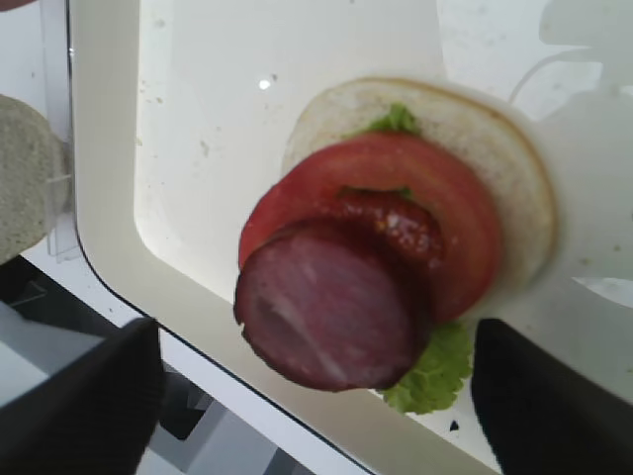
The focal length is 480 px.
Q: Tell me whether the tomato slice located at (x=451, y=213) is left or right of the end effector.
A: Right
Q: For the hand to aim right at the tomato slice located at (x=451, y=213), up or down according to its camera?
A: Up
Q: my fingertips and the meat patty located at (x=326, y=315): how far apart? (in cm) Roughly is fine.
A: Approx. 2 cm
